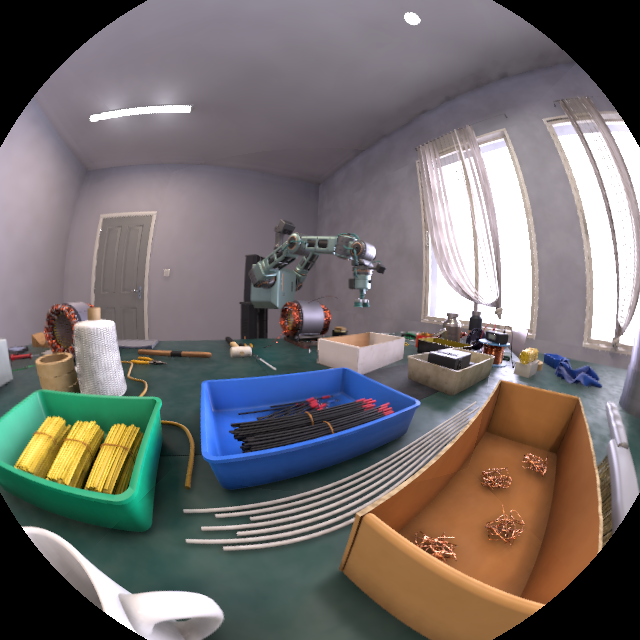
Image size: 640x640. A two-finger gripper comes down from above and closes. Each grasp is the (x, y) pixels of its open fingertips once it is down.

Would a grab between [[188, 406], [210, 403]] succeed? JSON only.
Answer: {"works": false, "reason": "off_balance"}

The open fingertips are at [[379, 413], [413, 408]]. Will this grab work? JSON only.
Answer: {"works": true}

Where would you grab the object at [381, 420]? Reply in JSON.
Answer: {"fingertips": [[197, 442], [226, 437]]}

